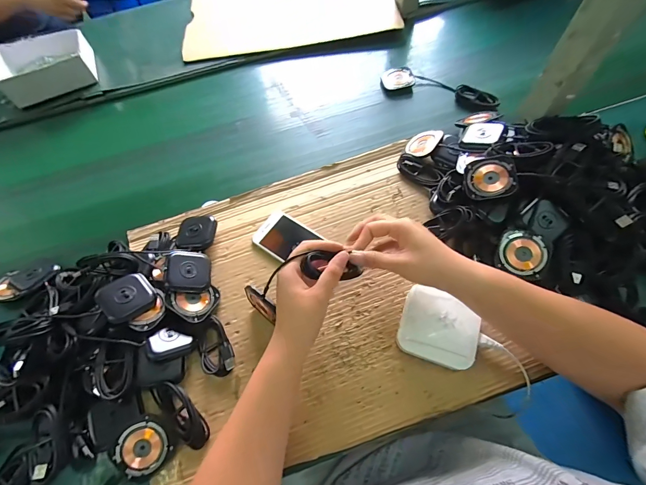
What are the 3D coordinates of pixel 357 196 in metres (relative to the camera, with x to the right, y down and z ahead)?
(0.053, -0.072, 0.512)

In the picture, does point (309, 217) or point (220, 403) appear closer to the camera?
point (220, 403)

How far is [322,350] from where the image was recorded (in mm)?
404

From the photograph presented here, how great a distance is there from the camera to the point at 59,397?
1.198 feet

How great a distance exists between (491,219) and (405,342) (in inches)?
8.39

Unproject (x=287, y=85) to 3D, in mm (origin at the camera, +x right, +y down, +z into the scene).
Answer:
(-75, -324, 670)

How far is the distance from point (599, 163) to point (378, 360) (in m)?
0.387

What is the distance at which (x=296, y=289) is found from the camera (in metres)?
0.336

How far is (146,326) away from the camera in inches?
15.14

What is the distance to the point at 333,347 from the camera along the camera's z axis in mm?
411

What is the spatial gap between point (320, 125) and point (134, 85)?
0.426m

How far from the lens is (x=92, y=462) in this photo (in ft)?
1.174

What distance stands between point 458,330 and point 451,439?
127 millimetres

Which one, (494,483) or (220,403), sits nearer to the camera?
(494,483)

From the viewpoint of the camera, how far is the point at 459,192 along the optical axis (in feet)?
1.550

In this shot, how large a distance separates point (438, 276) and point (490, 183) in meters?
0.185

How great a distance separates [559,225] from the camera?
1.390ft

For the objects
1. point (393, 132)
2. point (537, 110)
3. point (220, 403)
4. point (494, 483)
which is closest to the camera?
point (494, 483)

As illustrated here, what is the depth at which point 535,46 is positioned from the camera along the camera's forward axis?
0.586m

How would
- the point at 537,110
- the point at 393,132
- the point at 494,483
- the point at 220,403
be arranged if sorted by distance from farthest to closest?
the point at 393,132
the point at 537,110
the point at 220,403
the point at 494,483

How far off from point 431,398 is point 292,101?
0.569m

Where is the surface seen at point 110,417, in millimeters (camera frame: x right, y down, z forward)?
(-250, 205, 366)

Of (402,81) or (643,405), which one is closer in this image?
(643,405)
